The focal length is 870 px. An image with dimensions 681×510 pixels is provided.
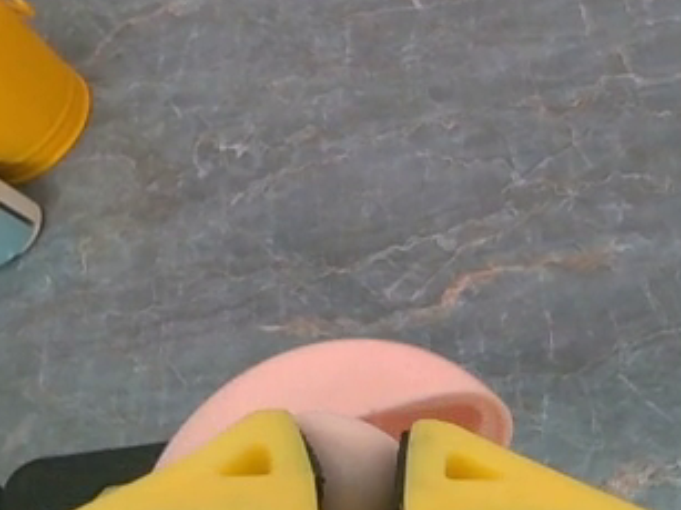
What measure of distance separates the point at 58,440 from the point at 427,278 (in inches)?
8.16

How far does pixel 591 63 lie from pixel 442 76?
3.21 inches

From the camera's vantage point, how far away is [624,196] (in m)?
0.406

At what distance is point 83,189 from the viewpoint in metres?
0.540

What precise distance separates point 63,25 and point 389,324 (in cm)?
36.3

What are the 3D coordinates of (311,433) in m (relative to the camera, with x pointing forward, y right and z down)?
(0.094, -0.003, 0.018)

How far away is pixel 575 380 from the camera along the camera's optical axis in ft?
1.242

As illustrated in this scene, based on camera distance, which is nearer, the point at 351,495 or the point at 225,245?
the point at 351,495

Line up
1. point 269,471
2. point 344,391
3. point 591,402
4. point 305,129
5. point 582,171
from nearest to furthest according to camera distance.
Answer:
1. point 269,471
2. point 344,391
3. point 591,402
4. point 582,171
5. point 305,129

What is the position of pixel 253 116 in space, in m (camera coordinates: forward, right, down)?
(0.515, -0.051, -0.083)

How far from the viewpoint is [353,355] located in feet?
0.373

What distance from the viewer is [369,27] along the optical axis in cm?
51.2

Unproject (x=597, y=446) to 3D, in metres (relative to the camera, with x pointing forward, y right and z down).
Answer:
(0.364, 0.106, 0.078)

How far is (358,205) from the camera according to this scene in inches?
18.08

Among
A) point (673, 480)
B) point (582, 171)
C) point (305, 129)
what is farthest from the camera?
point (305, 129)

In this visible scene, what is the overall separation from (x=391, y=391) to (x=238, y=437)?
27 millimetres

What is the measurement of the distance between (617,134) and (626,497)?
0.171 meters

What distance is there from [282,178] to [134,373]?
5.09 inches

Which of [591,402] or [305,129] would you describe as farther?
[305,129]

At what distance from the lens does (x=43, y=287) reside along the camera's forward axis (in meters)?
0.515

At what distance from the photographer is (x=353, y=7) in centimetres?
52.5

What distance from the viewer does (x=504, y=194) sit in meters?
0.430

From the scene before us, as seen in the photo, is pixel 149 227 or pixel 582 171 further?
pixel 149 227
